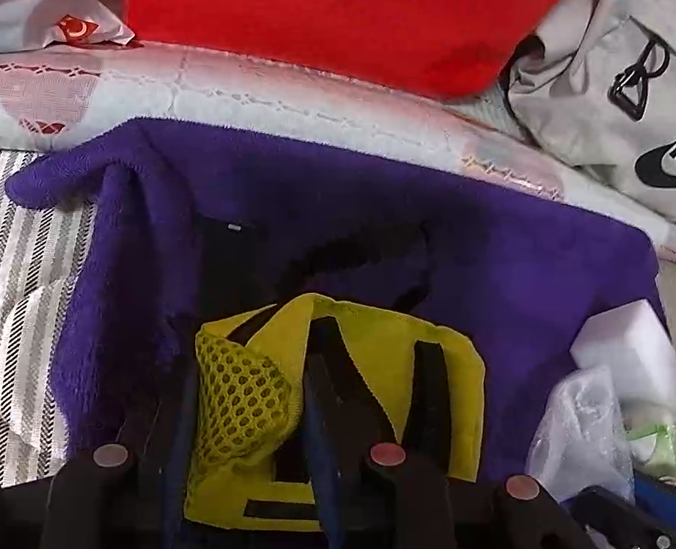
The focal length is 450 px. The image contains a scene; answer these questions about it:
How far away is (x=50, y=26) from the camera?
0.15m

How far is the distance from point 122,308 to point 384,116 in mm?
138

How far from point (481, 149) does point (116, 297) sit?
0.595ft

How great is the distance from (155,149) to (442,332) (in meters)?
0.12

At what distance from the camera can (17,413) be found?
118 millimetres

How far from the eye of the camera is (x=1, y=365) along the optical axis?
12.1 cm

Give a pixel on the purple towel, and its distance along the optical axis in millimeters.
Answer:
[510, 259], 226 millimeters

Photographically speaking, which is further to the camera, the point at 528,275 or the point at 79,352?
the point at 528,275

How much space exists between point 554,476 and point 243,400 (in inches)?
6.45

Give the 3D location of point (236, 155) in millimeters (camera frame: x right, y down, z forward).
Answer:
(-36, -43, 154)

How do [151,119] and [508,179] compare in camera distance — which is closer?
[151,119]

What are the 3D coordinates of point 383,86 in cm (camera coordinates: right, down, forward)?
(3.0, -10.9, 24.9)

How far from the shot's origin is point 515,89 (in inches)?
11.76

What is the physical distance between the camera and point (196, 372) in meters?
0.11

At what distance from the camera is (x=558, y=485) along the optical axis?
181mm

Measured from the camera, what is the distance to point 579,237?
0.24 meters

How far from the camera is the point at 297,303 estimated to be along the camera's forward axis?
13.0 centimetres

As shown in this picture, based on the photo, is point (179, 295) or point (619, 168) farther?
point (619, 168)
